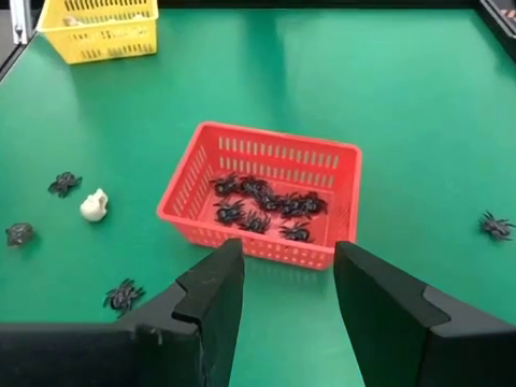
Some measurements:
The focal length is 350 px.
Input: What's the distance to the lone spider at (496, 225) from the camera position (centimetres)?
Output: 33cm
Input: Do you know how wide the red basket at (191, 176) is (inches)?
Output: 6in
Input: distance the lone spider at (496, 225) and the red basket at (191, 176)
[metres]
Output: 0.29m
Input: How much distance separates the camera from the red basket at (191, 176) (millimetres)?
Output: 318mm
